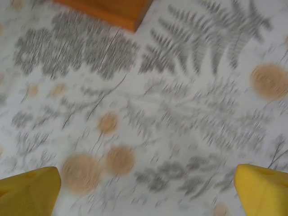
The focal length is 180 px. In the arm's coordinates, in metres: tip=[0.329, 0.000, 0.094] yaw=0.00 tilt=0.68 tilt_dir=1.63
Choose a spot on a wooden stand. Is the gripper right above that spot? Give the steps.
Wooden stand: pixel (108, 11)
Going straight down, the gripper lands at: (150, 164)
Error right in the picture: about -0.041 m
Error up in the picture: about 0.160 m
Picture right, in the arm's axes = (cos(yaw), sin(yaw)) = (cos(0.00), sin(0.00)) = (1.000, 0.000)
Picture up, in the arm's axes = (-sin(yaw), cos(yaw)) = (0.000, 1.000)
Move = error right * picture right + error up * picture up = -0.041 * (1.000, 0.000) + 0.160 * (0.000, 1.000) = (-0.041, 0.160) m
Target = tip + move = (0.329, 0.000) + (-0.041, 0.160) = (0.288, 0.160) m
Length of the move = sqrt((-0.041)^2 + 0.160^2) = 0.165 m
Lined up (within 0.02 m)? 0.165 >= 0.02, so no
